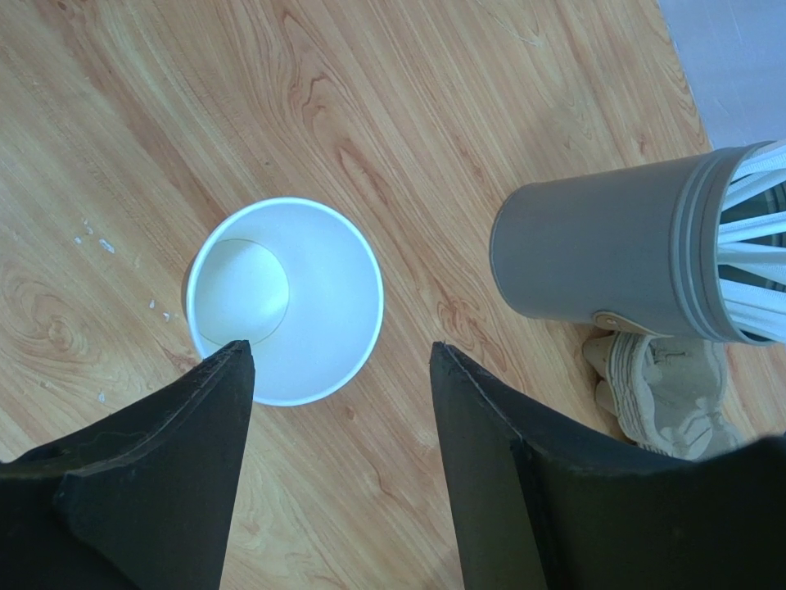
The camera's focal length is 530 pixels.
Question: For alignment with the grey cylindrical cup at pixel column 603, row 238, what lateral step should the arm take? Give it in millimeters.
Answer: right by 152

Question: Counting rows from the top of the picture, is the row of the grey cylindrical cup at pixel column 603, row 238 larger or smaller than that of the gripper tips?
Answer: smaller

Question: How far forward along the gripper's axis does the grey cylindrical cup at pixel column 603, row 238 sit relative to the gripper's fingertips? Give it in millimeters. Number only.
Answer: 138

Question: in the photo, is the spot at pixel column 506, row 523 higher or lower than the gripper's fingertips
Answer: lower

